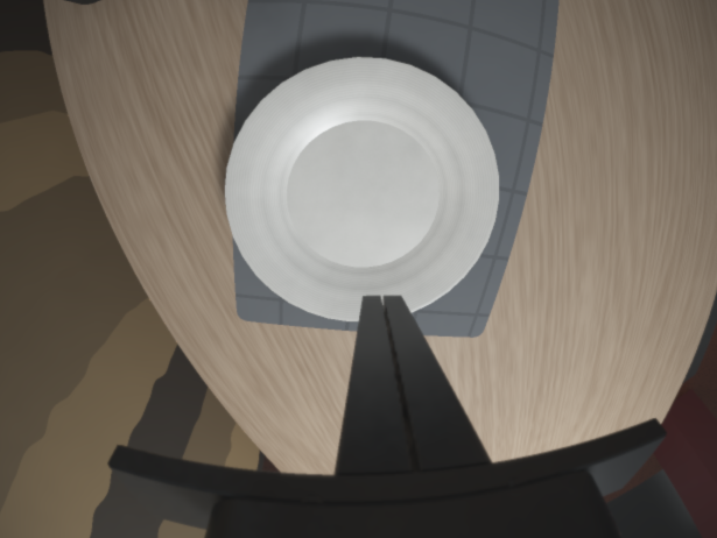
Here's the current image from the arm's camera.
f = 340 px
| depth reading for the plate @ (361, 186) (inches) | 9.0 |
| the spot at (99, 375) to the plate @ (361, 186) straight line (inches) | 21.5 |
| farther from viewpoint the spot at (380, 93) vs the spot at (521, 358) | spot at (521, 358) |
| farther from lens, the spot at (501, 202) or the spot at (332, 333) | spot at (332, 333) |
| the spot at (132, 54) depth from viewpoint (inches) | 6.8 |
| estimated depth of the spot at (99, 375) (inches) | 17.2 |
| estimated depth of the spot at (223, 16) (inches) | 6.7 |
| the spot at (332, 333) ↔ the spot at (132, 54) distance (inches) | 11.2 |
